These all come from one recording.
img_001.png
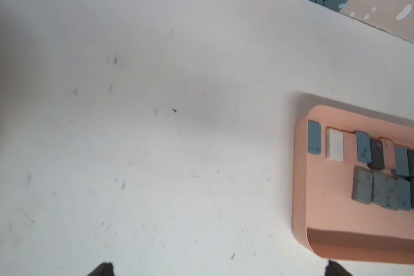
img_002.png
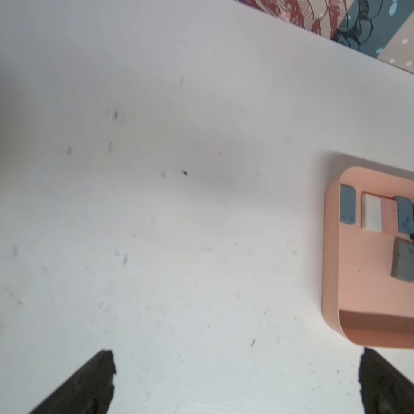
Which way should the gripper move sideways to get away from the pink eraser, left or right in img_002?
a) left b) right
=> a
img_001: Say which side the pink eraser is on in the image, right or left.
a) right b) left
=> a
